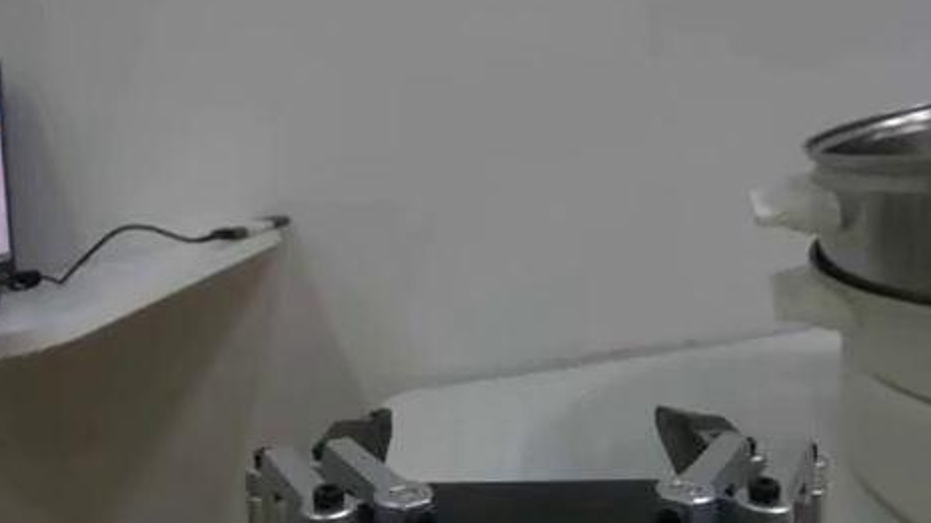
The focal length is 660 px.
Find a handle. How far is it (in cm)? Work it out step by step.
Pixel: (794, 204)
Edge pixels: (752, 204), (840, 204)
Span in the image = 840 − 752 = 88 px
Actual span ≈ 4.9 cm
Distance = focal length × actual span / span in the image = 660 × 4.9 / 88 = 36.8 cm
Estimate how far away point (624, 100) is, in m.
0.661
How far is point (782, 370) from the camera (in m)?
0.615
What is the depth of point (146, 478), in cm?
86.2
